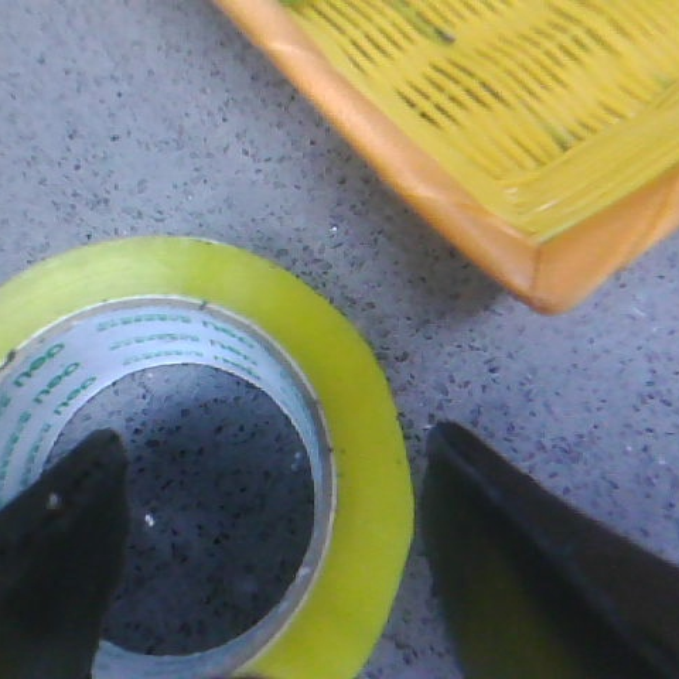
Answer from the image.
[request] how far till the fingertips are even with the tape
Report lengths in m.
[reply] approx. 0.055 m
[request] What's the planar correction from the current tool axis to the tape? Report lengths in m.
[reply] 0.037 m left, 0.015 m up
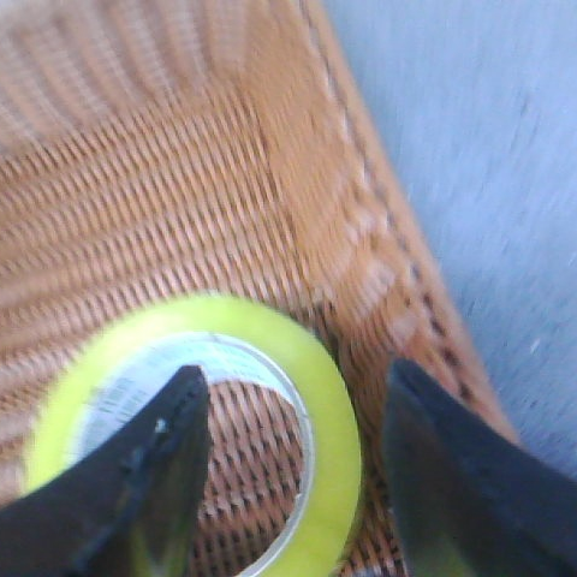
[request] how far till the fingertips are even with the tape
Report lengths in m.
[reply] approx. 0.087 m
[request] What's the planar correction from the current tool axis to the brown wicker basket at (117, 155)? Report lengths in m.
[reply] 0.088 m left, 0.016 m up
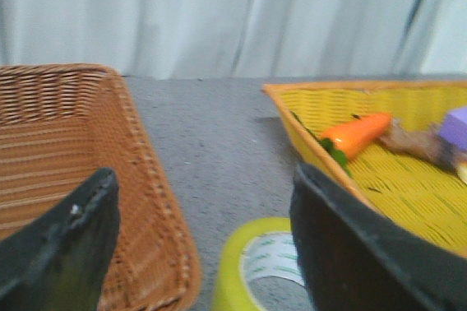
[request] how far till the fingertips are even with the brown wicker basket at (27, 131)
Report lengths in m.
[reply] approx. 0.309 m
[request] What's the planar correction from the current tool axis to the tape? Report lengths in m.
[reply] 0.045 m right, 0.148 m down
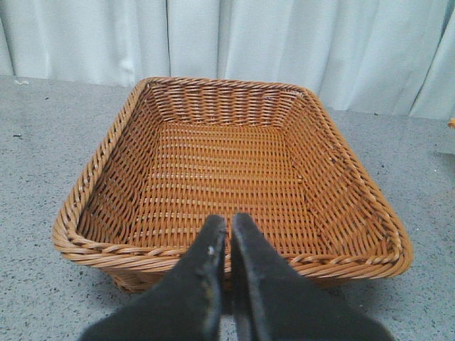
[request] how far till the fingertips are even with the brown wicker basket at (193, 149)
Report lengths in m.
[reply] approx. 0.309 m
